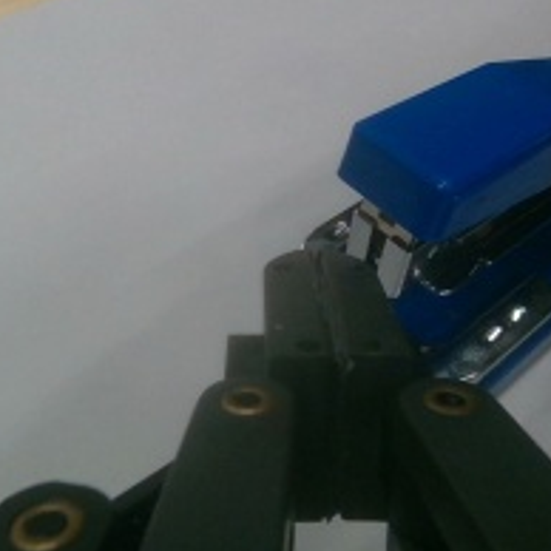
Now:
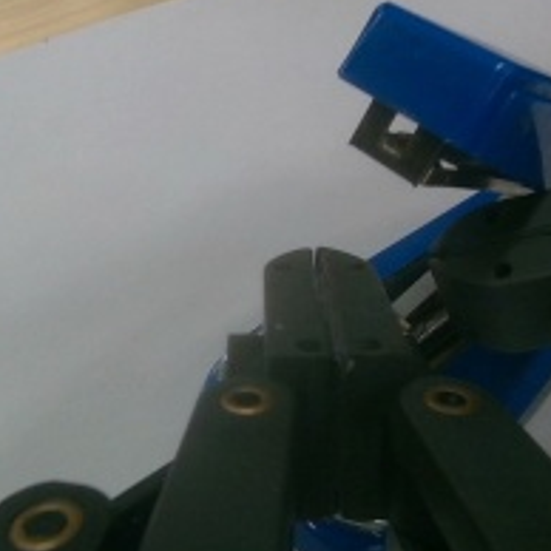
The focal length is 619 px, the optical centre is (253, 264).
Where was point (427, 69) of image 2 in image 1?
moved
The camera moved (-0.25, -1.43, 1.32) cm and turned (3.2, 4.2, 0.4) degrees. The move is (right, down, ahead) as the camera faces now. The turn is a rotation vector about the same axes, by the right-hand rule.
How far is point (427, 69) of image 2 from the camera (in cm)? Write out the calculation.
Match in image 1: it moved, so can't triangulate
Estimated depth: about 9.6 cm
